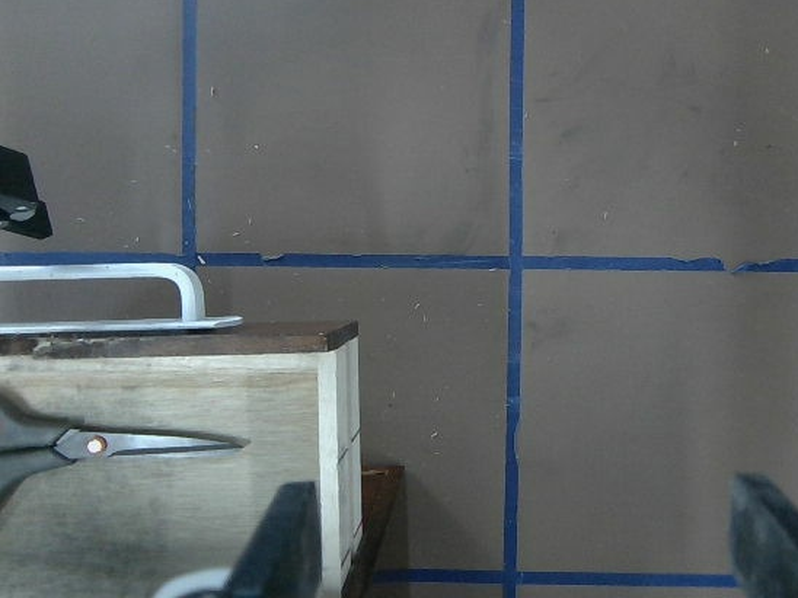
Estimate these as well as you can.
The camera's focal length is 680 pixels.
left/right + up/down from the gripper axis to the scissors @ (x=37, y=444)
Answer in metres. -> left 0.245, then down 0.067
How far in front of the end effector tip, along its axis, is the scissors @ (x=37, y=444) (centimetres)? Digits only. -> 19.2
